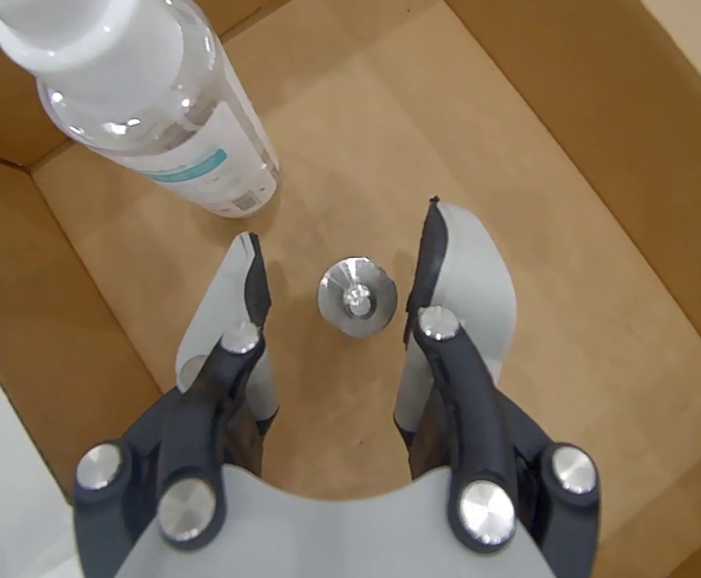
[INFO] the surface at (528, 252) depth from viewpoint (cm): 16.9
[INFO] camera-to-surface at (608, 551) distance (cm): 17.2
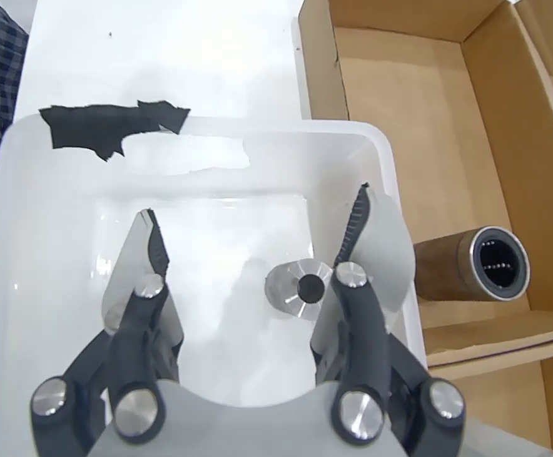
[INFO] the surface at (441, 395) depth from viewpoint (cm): 7.2
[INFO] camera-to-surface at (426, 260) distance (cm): 24.0
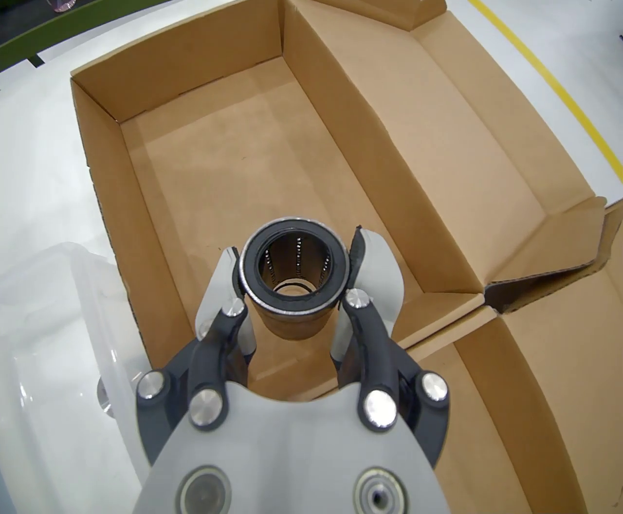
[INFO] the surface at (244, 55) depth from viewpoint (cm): 24.3
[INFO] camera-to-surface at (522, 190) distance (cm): 24.4
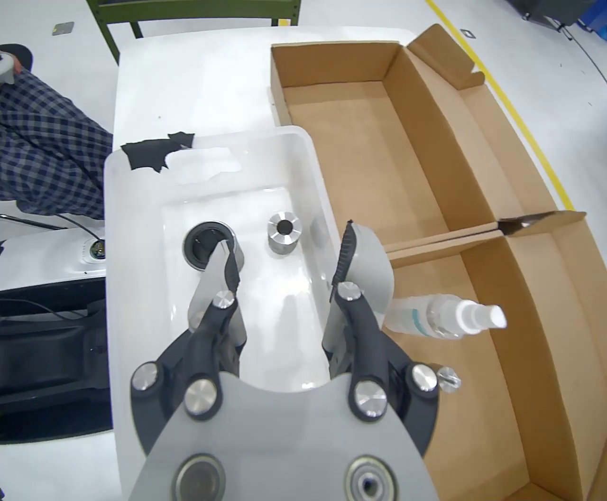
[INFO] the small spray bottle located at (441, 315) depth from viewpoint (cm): 18.3
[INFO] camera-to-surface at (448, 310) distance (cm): 17.8
